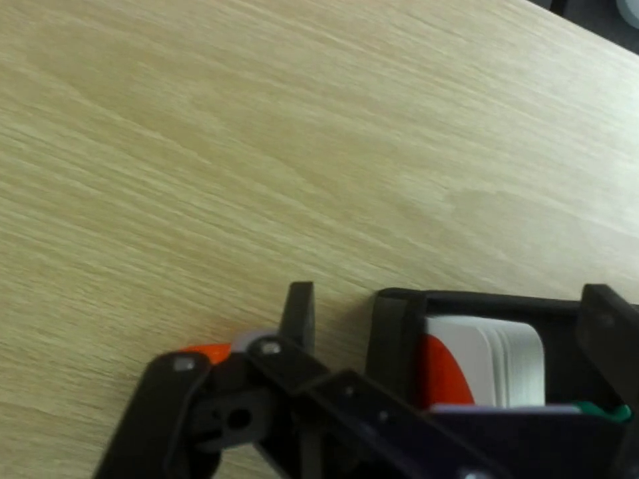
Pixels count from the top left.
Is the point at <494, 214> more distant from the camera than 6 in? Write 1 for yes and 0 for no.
1
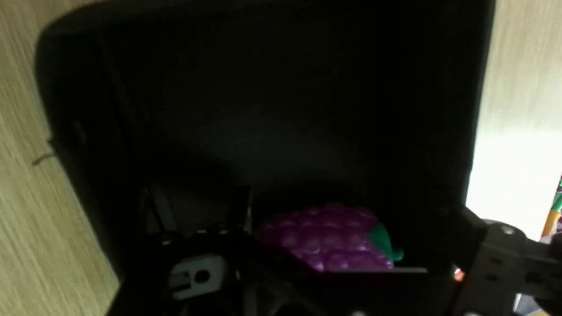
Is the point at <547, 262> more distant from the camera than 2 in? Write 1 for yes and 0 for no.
1
